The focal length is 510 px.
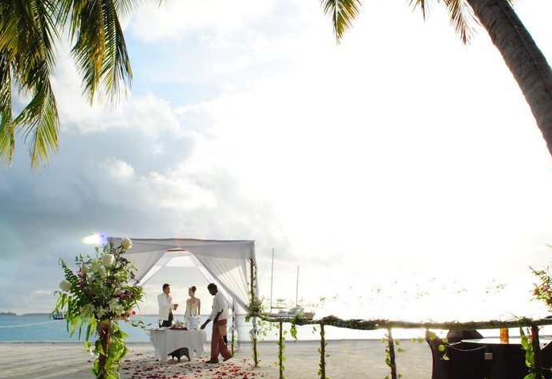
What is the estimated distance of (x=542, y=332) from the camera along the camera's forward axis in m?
19.3

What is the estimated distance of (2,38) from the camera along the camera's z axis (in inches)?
241

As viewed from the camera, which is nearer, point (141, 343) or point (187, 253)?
point (187, 253)

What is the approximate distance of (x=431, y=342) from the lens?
270 inches

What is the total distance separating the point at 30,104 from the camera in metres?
7.35

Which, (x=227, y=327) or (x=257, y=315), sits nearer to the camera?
(x=257, y=315)

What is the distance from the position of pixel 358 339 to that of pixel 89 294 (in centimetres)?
1567

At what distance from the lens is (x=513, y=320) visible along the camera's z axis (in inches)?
175

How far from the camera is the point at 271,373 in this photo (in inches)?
375

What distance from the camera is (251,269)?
39.1 feet

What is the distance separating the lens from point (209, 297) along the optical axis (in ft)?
40.5

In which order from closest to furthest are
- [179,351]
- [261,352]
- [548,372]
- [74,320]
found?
1. [74,320]
2. [548,372]
3. [179,351]
4. [261,352]

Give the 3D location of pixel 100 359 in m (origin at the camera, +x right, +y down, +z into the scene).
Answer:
(-1.25, 1.21, 3.50)

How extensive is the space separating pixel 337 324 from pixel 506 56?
4.00 m

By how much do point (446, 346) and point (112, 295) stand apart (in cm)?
529

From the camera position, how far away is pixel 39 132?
780 cm

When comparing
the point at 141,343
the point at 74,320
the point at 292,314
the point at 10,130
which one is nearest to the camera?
the point at 74,320

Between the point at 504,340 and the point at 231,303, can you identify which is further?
the point at 231,303

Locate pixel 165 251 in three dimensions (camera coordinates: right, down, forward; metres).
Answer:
(-2.72, 1.55, 12.36)

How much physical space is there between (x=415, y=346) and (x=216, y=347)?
6943 mm

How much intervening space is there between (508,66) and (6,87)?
23.7ft

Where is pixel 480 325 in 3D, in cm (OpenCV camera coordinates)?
(189, 126, 466)

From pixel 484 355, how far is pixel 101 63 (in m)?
7.00
